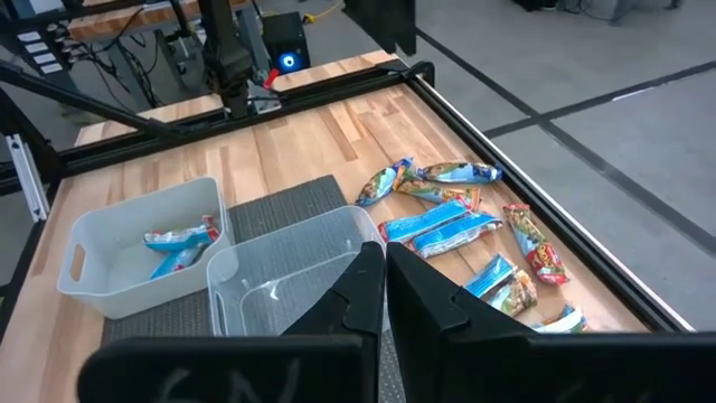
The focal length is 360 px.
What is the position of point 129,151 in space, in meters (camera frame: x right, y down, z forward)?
(-0.444, -0.093, 0.708)

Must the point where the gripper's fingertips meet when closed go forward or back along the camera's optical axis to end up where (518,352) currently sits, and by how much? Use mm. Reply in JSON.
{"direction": "back", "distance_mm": 69}

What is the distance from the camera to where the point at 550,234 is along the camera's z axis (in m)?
0.49

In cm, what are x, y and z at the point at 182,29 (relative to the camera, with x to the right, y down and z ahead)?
(-71.3, -69.8, 148.9)

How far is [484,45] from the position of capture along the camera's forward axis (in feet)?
9.29

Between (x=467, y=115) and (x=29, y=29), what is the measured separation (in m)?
2.10

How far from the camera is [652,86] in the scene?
7.241ft

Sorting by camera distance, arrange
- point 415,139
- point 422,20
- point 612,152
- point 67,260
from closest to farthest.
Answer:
1. point 67,260
2. point 415,139
3. point 612,152
4. point 422,20

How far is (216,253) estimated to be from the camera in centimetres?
41.7

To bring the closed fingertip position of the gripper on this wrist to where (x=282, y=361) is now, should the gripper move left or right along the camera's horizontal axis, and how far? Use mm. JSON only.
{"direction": "left", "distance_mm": 17}

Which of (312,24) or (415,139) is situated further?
(312,24)

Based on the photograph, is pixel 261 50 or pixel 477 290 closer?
pixel 477 290

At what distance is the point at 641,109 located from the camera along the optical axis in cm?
206.8

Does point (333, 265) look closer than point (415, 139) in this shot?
Yes

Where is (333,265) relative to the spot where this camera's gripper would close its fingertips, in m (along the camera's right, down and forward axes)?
(-0.040, 0.071, 0.379)

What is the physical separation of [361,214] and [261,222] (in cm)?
19.3

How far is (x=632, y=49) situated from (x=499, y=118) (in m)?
1.32

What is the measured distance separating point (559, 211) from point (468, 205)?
0.12 meters

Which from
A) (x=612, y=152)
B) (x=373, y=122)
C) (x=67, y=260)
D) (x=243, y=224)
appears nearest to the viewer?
(x=67, y=260)

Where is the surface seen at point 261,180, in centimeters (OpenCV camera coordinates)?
(-16.4, -3.2, 63.1)

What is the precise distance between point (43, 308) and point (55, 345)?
7.4 cm

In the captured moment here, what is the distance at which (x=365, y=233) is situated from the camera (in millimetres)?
460

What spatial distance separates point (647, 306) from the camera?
395 mm

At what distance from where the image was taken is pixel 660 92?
2161mm

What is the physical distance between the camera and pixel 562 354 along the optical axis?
0.04 meters

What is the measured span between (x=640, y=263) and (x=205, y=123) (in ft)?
5.19

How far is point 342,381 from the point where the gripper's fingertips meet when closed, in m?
0.08
